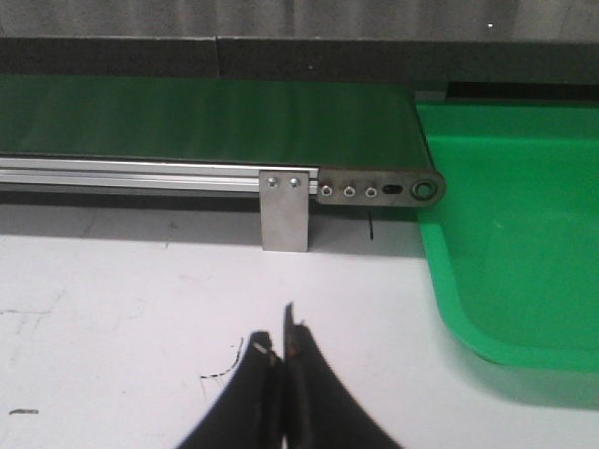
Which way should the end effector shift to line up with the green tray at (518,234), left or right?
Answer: Right
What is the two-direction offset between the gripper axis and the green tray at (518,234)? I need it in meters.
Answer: Right 0.179 metres / down 0.063 metres
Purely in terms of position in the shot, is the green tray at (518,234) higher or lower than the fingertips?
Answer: Higher
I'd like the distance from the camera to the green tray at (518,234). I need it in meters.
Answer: 0.374 metres
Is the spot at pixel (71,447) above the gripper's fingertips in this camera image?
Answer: No
